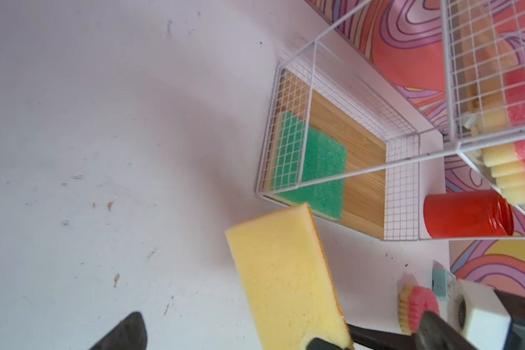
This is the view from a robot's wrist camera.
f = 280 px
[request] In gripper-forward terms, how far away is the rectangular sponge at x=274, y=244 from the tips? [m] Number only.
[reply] 0.107
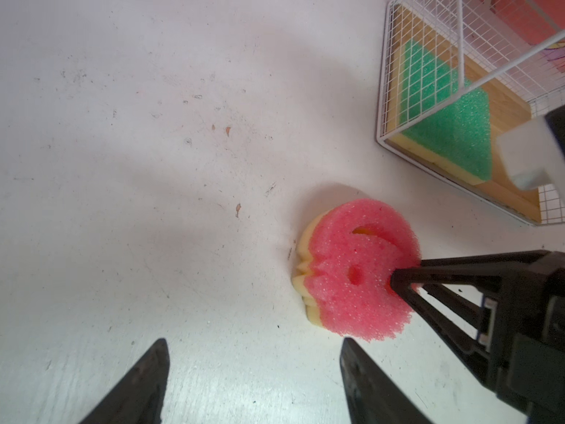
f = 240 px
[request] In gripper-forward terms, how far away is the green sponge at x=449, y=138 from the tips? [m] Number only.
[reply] 0.204
